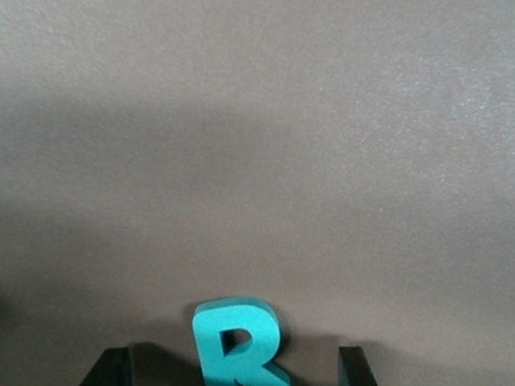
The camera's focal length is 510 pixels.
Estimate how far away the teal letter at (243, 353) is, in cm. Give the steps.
Physical size ≈ 2.4 cm
Edge pixels: (201, 362), (277, 347)
Size in pixels = √((277 − 201)² + (362 − 347)²) = 77 px
Depth = focal length × physical size / size in pixels = 510 × 2.4 / 77 = 15.9 cm
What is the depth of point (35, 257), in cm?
15.6
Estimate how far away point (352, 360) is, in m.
0.143
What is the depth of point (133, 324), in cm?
15.9
